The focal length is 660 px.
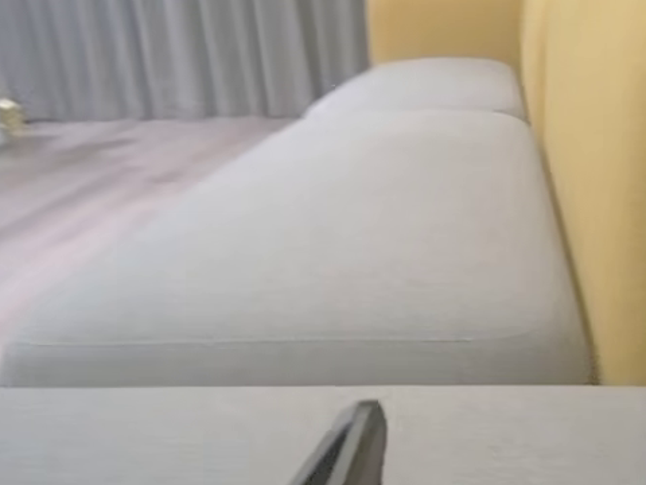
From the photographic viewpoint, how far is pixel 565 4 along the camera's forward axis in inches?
42.71

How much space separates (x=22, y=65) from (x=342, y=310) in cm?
403.8

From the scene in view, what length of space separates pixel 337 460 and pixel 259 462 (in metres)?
0.29

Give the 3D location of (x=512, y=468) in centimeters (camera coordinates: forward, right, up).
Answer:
(32.8, 9.6, -11.7)

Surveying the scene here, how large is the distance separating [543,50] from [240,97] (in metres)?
2.71

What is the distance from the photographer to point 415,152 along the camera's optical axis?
43.89 inches

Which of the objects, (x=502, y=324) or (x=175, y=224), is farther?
(x=175, y=224)

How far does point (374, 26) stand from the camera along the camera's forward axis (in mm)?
2875

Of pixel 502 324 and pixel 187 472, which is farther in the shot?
pixel 502 324

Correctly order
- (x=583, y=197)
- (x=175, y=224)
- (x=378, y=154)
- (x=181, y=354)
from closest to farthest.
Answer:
(x=181, y=354), (x=583, y=197), (x=175, y=224), (x=378, y=154)

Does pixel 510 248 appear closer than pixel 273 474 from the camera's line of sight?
No

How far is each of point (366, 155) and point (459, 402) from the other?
0.74 metres

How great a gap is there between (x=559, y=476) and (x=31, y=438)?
12.36 inches

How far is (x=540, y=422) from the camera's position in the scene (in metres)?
0.37

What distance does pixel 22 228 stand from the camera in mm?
2306

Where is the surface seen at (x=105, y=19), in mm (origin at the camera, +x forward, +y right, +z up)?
(4042, -1059, 1108)

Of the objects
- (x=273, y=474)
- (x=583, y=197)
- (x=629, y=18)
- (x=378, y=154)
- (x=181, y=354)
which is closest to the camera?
(x=273, y=474)

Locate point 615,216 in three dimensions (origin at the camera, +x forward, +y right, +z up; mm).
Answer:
(543, 246, 28)

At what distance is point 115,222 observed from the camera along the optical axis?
2279 mm

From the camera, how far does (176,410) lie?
1.462 feet

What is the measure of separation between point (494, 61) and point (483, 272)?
85.88 inches

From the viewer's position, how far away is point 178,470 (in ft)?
1.23

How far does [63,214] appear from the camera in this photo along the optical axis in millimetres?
2416
